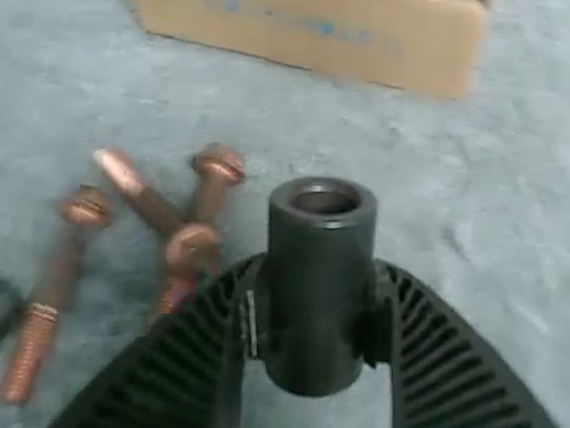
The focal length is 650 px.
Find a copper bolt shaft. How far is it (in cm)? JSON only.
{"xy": [84, 209], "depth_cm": 23.2}
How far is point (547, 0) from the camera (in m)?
0.333
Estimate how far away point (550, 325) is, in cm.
22.0
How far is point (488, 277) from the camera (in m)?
0.231
